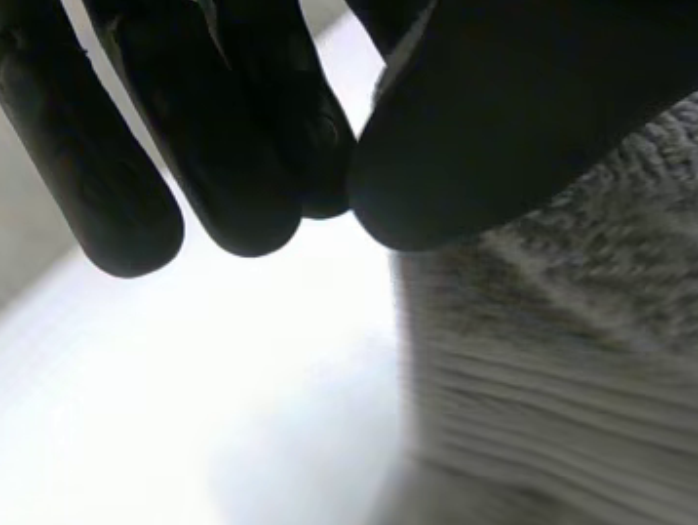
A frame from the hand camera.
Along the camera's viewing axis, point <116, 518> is 0.366 meters out.
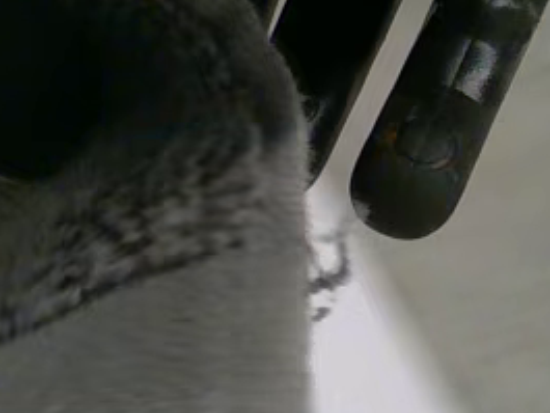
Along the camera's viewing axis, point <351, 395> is 0.570 meters out.
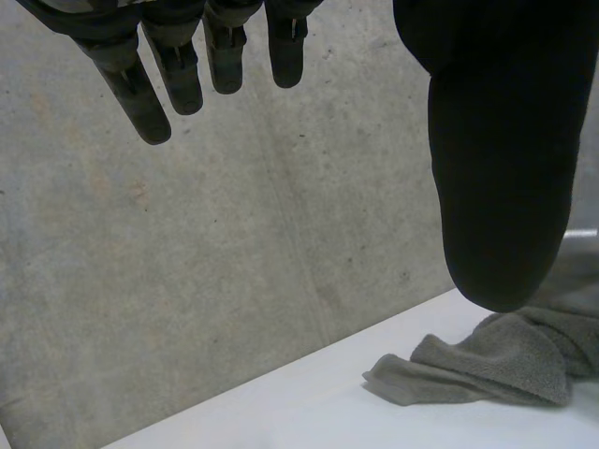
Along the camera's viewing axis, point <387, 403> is 0.546 meters out.
